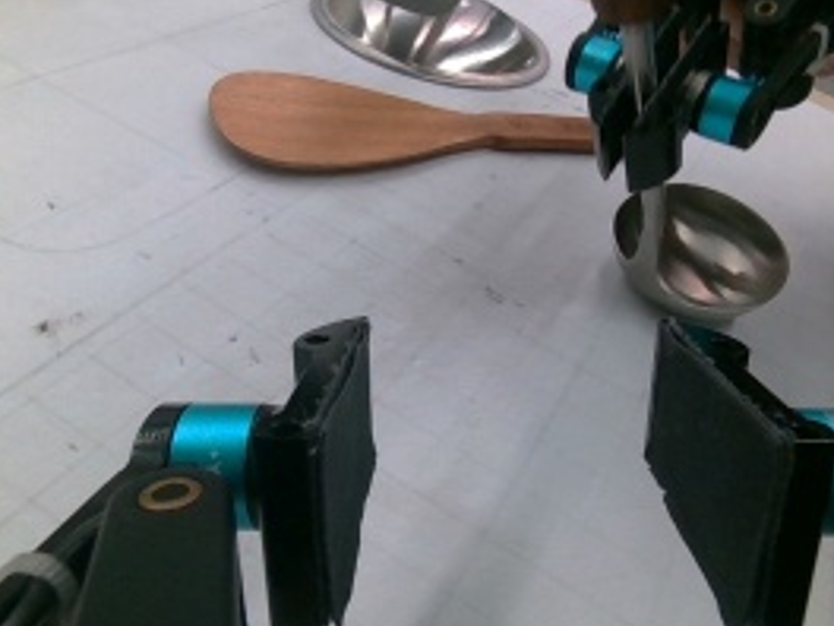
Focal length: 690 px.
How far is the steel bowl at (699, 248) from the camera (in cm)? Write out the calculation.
Actual size: about 7.0 cm
Edge pixels: (617, 214), (775, 293)
Apparent size = sqrt((775 - 617)^2 + (293 - 214)^2) = 177 px
Distance = focal length * actual size / apparent size = 690 * 7.0 / 177 = 27.3 cm
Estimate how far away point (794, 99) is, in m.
0.17
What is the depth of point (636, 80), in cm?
17.6
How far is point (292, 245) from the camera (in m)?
0.25
